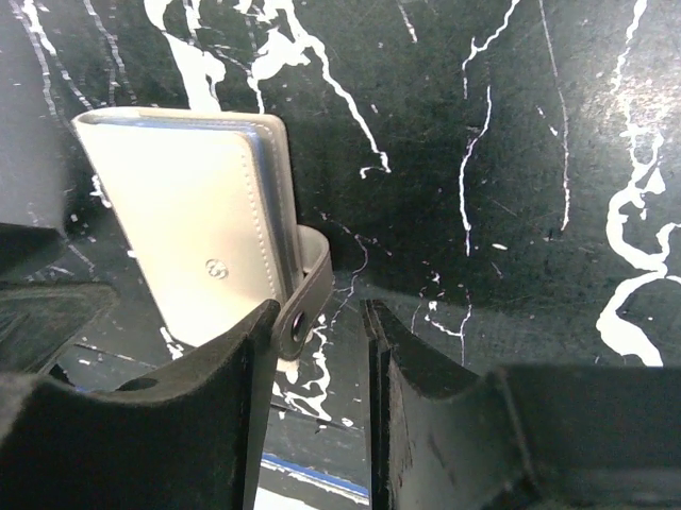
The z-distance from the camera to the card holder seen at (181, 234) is 15 cm.
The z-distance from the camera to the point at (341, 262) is 16 cm.
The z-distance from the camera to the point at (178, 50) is 13 cm.
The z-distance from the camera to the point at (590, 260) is 13 cm.
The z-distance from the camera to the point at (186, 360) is 9 cm.
